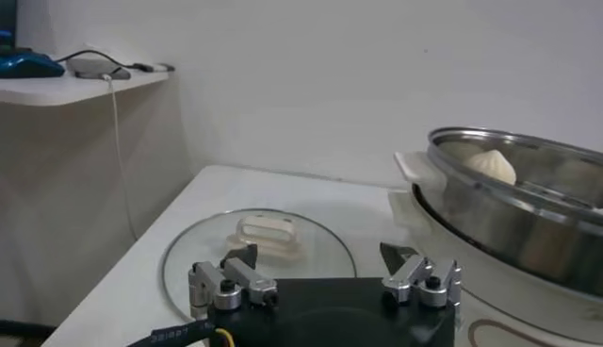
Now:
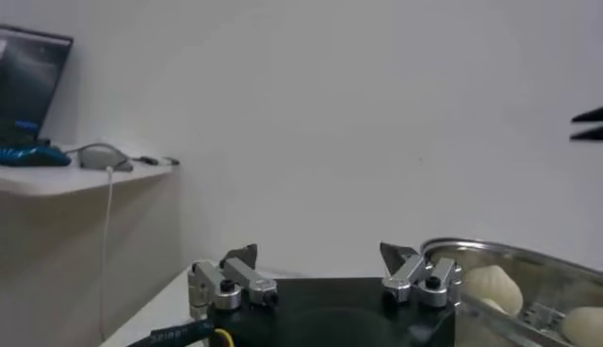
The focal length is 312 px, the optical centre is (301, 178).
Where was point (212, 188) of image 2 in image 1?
[212, 93]
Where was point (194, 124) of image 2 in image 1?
[184, 24]
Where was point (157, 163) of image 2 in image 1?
[152, 70]
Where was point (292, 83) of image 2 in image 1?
out of view
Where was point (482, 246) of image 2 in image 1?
[485, 134]
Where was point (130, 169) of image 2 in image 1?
[128, 77]
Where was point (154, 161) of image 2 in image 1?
[148, 68]
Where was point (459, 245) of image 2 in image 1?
[463, 134]
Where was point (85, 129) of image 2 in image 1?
[64, 36]
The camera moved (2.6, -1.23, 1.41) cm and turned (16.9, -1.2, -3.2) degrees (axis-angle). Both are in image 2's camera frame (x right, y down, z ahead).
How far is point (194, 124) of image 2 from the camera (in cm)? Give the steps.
Match in image 1: (184, 24)
Lens distortion: small
With the camera's turn undone = (184, 24) rotated by (-16.9, 1.2, 3.2) degrees = (207, 122)
Shift in x = 207 − 194 = 13 px
Pixels from centre = 207 − 301 = -94 px
Depth = (focal length × move right − pixels from centre × move ahead) ÷ shift = (312 × 2.6 − (-94) × 1.41) ÷ 13 = (811.2 − (-132.54)) ÷ 13 = 943.74 ÷ 13 = 72.6 cm
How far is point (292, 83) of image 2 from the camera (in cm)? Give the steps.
Match in image 1: out of view, so can't triangulate
Depth ≈ 69.6 cm
